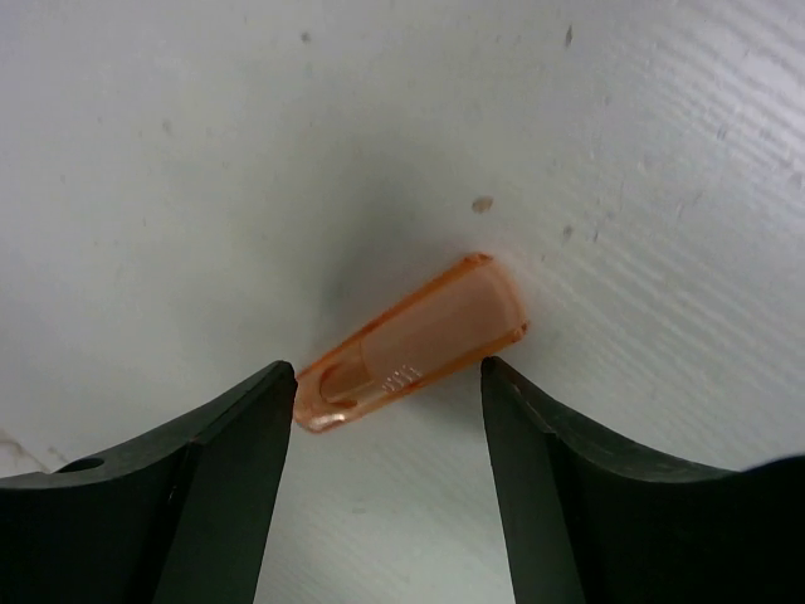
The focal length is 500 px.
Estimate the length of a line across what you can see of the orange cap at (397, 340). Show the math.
True size ≈ 2.5 cm
Edge pixels: (384, 314), (422, 386)
Apparent size = √((422 - 384)² + (386 - 314)²) = 81 px
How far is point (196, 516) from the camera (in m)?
0.080
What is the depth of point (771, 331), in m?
0.126
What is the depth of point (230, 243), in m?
0.164
